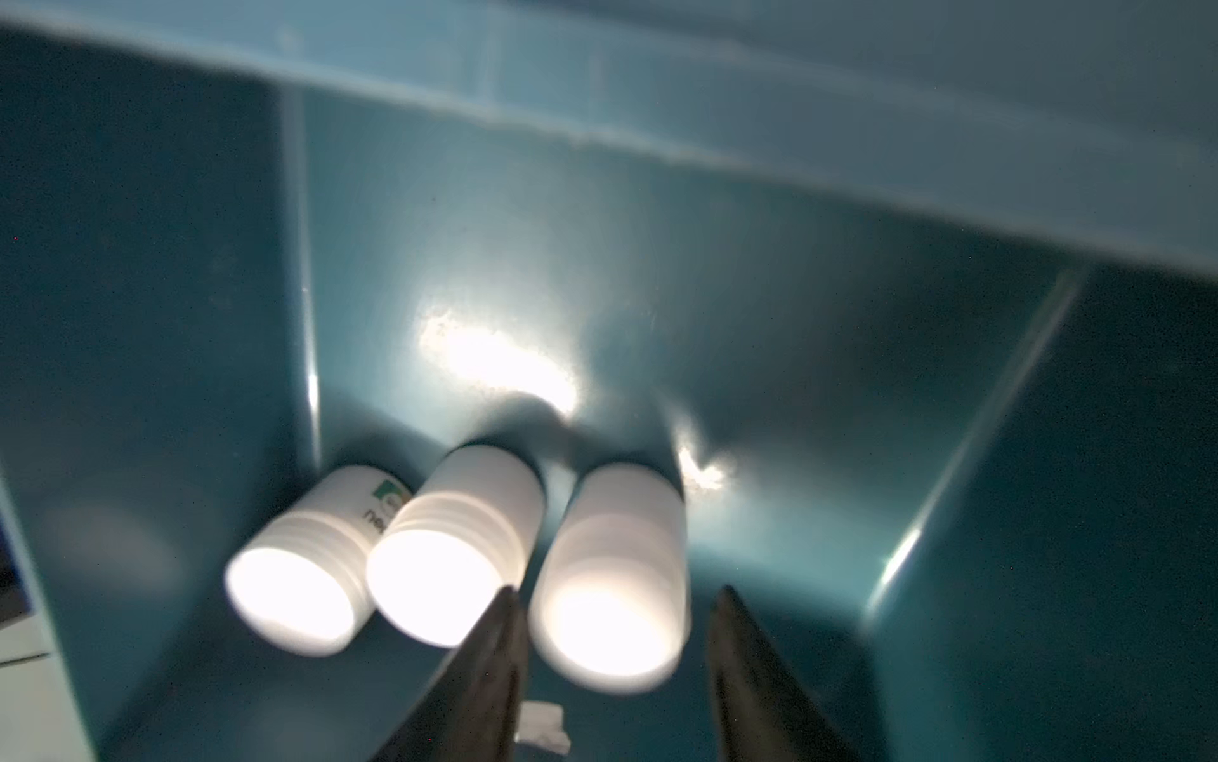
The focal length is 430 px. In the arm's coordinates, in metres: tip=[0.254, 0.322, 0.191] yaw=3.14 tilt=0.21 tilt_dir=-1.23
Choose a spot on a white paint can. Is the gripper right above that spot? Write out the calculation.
White paint can: pixel (613, 580)
Where the gripper would land: (612, 616)
Gap right in the image: about 0.001 m
Gap up in the image: about 0.010 m
Image right, in the arm's axes = (cos(yaw), sin(yaw)) = (cos(3.14), sin(3.14)) = (-1.000, 0.002)
Image up, in the arm's axes = (-sin(yaw), cos(yaw)) = (-0.002, -1.000)
Move = gap right * image right + gap up * image up = 0.001 * (-1.000, 0.002) + 0.010 * (-0.002, -1.000) = (-0.001, -0.010) m
New position = tip + move = (0.254, 0.322) + (-0.001, -0.010) = (0.253, 0.312) m
Length of the move = sqrt((-0.001)^2 + (-0.010)^2) = 0.010 m
Lined up (within 0.02 m)? 0.010 < 0.02, so yes
